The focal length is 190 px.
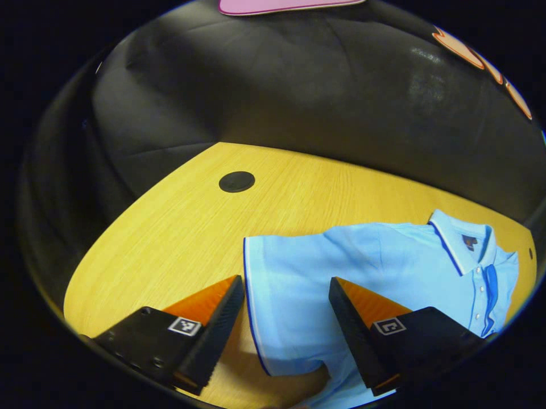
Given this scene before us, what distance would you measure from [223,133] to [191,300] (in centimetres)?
33.9

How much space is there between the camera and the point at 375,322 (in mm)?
63

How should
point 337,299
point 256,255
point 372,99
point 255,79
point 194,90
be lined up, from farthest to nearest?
point 194,90, point 255,79, point 372,99, point 256,255, point 337,299

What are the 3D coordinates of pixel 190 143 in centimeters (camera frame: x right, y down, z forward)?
(-18.7, -15.6, 35.9)

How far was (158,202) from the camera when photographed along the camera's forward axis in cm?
22.4

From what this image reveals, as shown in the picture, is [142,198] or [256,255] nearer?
[256,255]

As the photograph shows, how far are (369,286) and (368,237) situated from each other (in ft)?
0.184

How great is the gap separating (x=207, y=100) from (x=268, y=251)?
1.048 feet

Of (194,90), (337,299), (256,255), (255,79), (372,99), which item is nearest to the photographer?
(337,299)

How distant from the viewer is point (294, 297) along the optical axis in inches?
4.96

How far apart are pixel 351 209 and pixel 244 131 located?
25.0 centimetres

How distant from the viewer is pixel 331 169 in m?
0.265

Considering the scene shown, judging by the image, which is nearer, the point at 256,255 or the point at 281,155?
the point at 256,255

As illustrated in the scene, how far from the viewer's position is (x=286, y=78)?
20.5 centimetres

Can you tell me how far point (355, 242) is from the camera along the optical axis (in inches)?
6.26

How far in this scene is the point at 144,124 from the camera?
0.311m

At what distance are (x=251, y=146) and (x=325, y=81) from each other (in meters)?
0.196

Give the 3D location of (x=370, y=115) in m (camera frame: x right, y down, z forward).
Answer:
(0.139, -0.150, 0.206)

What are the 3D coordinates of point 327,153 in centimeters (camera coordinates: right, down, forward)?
(9.2, -10.1, 29.1)

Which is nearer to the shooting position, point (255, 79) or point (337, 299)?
point (337, 299)

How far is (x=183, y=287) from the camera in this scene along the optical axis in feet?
0.438

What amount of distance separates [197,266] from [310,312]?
0.110 m

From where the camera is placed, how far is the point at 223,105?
27.9cm
